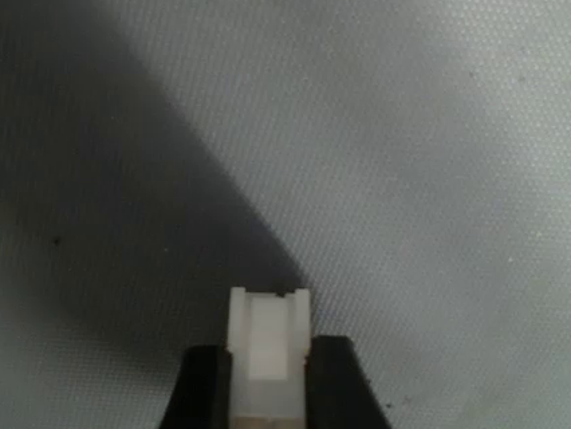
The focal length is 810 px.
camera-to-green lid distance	Not in this picture
